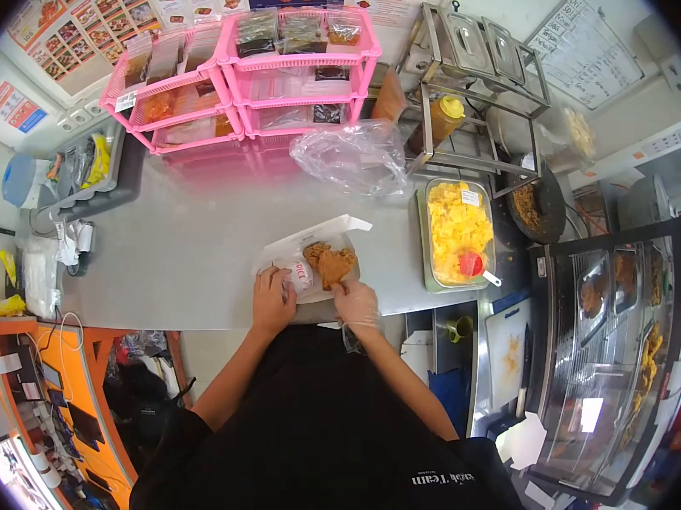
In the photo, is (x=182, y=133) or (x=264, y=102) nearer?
(x=264, y=102)

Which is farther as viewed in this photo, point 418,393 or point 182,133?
point 182,133

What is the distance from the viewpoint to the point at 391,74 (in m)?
0.52

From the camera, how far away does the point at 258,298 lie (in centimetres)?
53.3

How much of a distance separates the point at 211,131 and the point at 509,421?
137.8 centimetres

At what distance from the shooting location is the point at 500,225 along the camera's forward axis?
2.473 feet

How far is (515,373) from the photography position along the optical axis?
2.226 ft

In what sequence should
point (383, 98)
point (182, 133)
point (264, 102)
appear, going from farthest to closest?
point (182, 133) → point (383, 98) → point (264, 102)

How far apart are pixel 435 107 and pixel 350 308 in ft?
1.67

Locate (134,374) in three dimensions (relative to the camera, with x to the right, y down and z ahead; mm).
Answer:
(-1146, 669, 999)

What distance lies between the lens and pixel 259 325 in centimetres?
51.6

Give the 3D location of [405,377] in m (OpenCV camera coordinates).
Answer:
(0.113, 0.213, 0.410)

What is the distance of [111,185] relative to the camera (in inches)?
21.26

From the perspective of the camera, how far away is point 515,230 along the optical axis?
0.75 meters

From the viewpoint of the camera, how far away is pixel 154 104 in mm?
489

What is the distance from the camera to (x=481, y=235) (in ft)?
2.11

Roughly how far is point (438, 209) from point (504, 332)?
45.1 centimetres

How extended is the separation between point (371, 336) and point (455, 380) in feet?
2.84

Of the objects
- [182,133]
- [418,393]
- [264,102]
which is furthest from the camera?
[182,133]

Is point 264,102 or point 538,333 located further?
point 538,333

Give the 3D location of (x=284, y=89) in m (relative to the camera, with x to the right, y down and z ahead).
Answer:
(-0.136, -0.409, 0.541)

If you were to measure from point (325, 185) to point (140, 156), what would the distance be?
694mm

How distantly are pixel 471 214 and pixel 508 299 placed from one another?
0.32m
